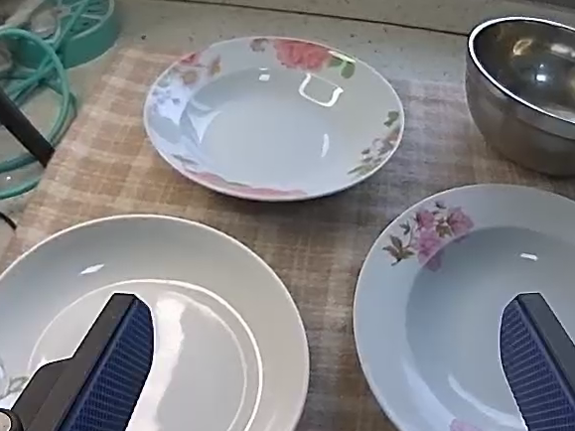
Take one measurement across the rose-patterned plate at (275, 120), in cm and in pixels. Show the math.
Physical size: about 17.9 cm
Edge pixels: (144, 119), (402, 119)
Apparent size = 402 - 144 = 258 px
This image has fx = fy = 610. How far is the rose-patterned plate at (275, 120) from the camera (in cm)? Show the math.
Distance = focal length * physical size / apparent size = 610 * 17.9 / 258 = 42.3 cm
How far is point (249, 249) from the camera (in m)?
0.371
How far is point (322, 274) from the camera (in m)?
0.361
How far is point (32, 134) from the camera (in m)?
0.416
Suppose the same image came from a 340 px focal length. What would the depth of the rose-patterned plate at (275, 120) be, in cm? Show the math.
Distance = focal length * physical size / apparent size = 340 * 17.9 / 258 = 23.6 cm
